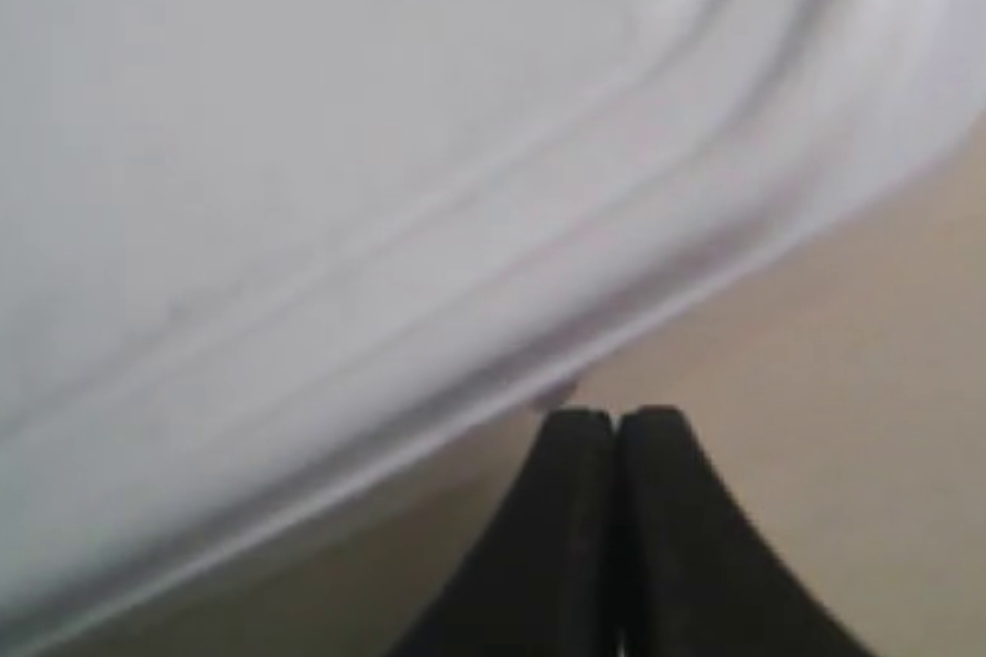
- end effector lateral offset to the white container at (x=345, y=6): 3.3 centimeters left
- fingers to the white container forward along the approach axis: 5.3 centimeters
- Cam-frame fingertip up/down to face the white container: Up
